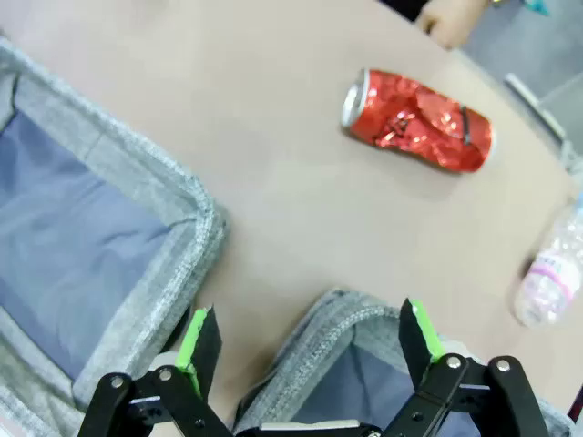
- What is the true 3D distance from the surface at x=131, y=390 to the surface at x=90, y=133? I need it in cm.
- I'd say 22.4 centimetres.
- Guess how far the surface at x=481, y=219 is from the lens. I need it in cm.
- The surface at x=481, y=219 sits about 27.6 centimetres away.
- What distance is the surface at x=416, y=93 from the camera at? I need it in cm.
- 23.2 centimetres, roughly.
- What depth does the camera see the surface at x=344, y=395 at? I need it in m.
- Roughly 0.236 metres from the viewpoint.
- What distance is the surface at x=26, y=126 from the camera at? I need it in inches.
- Its depth is about 9.0 inches.
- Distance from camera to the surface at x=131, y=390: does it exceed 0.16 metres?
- no
